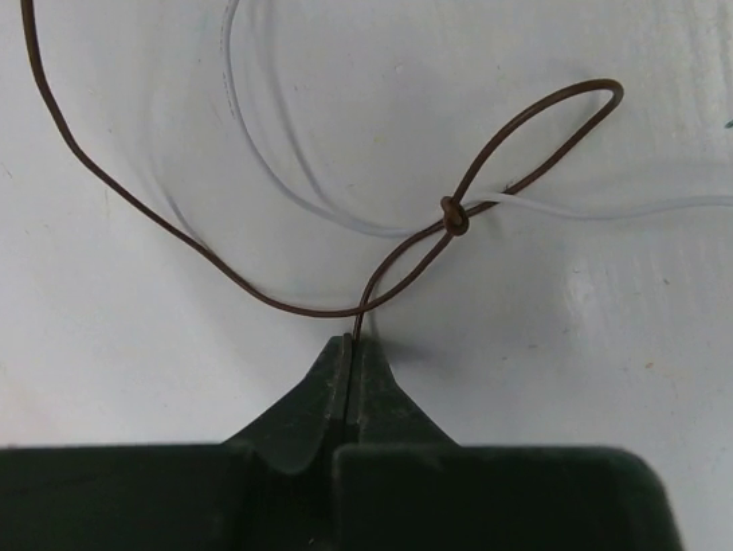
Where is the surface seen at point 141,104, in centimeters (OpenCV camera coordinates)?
(-5.8, -4.4, 13.7)

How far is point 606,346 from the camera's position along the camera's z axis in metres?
0.129

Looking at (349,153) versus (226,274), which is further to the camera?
(226,274)

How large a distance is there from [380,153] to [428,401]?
73mm

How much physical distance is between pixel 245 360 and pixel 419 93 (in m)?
0.098

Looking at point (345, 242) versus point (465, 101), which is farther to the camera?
point (345, 242)

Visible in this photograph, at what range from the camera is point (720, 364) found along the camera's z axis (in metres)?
0.123

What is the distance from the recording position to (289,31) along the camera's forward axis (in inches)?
4.67

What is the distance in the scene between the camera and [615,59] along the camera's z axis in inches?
4.05

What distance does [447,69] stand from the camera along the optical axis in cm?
11.3

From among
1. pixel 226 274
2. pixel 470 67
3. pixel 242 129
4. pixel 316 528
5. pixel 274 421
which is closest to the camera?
pixel 316 528

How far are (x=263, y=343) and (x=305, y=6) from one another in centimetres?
9.3

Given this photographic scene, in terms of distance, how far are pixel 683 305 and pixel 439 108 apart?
0.237 ft

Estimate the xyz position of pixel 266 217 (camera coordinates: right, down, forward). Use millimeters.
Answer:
(-27, -16, 141)

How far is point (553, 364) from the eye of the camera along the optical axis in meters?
0.136

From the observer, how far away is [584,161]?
11.2 centimetres

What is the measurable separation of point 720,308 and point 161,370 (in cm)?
16.5

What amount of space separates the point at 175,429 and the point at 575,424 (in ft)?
0.453

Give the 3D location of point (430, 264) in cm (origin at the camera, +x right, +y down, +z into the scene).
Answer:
(1.6, -0.3, 13.1)

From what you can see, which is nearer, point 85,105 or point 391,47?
point 391,47

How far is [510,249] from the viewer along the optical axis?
4.95 inches

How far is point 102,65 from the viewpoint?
0.445ft

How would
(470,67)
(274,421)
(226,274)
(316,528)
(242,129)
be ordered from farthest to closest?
(226,274)
(242,129)
(470,67)
(274,421)
(316,528)
